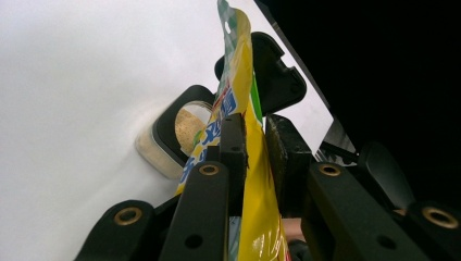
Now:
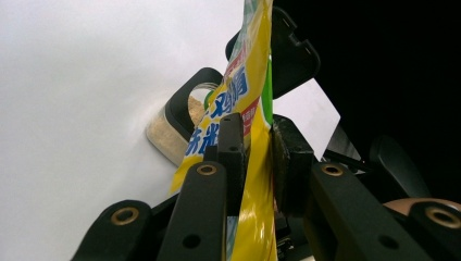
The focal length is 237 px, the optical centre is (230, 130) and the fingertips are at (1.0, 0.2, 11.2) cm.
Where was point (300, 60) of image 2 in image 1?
[288, 84]
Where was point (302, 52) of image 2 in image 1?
[290, 78]
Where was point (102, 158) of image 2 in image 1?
[93, 170]
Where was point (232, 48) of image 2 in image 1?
[221, 69]
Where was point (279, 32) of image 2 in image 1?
[266, 58]
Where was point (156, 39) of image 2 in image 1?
[147, 45]
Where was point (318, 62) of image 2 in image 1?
[306, 87]
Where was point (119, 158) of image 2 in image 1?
[109, 170]
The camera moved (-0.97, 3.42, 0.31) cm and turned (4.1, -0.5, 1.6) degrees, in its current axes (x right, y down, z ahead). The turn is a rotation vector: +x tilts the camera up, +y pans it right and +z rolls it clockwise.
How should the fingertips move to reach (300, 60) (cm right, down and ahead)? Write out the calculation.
In image 1: (288, 84)
Lens distortion: small
Corrected for the turn = (288, 84) rotated by (-4.1, 0.5, -1.6) degrees = (288, 100)
Shift in y = 100 − 60 = 40 px
Pixels from centre = 100 − 130 = -30 px
Depth = (focal length × move down − pixels from centre × move ahead) / shift = (237 × 3.42 − (-30) × 0.31) / 40 = (810.54 − (-9.3)) / 40 = 819.84 / 40 = 20.5 cm
Right of the camera = (x − centre x) × depth / focal length = (300 − 230) × 20.5 / 237 = 6.1 cm
Down from the camera = (y − centre y) × depth / focal length = (60 − 130) × 20.5 / 237 = -6.1 cm
From the fingertips = (right, down, depth) − fingertips = (6.1, -6.1, 20.5) − (1.0, 0.2, 11.2) = (5.1, -6.3, 9.3) cm
Between the fingers? no
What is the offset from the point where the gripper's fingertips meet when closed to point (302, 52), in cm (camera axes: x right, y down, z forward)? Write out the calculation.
In image 1: (290, 78)
Lens distortion: small
Corrected for the turn = (290, 78) rotated by (-4.1, 0.5, -1.6) degrees = (290, 94)
Shift in y = 94 − 52 = 42 px
Pixels from centre = 94 − 130 = -36 px
Depth = (focal length × move down − pixels from centre × move ahead) / shift = (237 × 3.42 − (-36) × 0.31) / 42 = (810.54 − (-11.16)) / 42 = 821.7 / 42 = 19.6 cm
Right of the camera = (x − centre x) × depth / focal length = (302 − 230) × 19.6 / 237 = 6.0 cm
Down from the camera = (y − centre y) × depth / focal length = (52 − 130) × 19.6 / 237 = -6.5 cm
From the fingertips = (right, down, depth) − fingertips = (6.0, -6.5, 19.6) − (1.0, 0.2, 11.2) = (5.0, -6.7, 8.4) cm
Between the fingers? no
